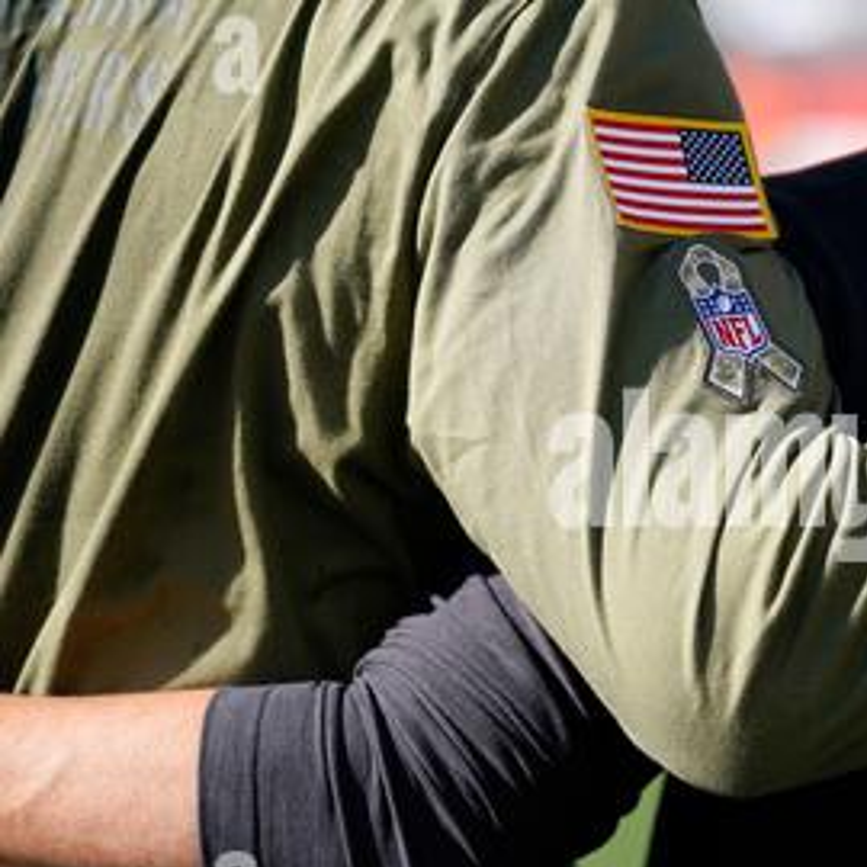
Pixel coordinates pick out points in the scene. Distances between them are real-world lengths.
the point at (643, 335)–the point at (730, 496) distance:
0.1 metres.
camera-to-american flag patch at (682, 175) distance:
1.7 metres.
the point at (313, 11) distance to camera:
1.7 metres.
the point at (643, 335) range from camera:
1.6 metres.
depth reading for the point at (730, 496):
1.6 metres.
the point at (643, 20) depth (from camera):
1.7 metres.
